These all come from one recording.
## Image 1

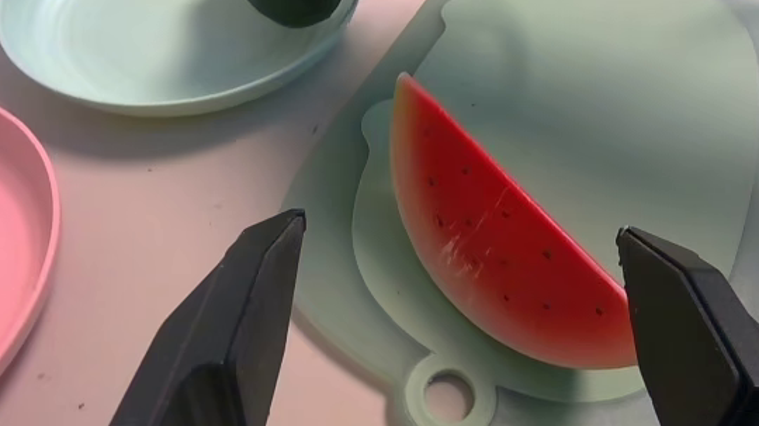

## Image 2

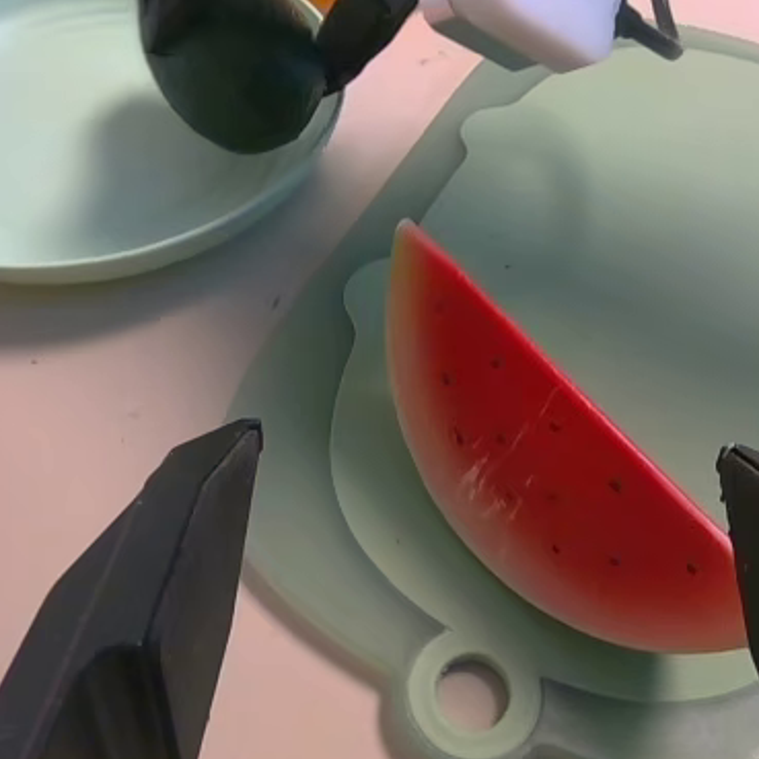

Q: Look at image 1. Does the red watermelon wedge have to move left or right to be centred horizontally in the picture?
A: left
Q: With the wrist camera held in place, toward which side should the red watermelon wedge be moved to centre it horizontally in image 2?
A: left
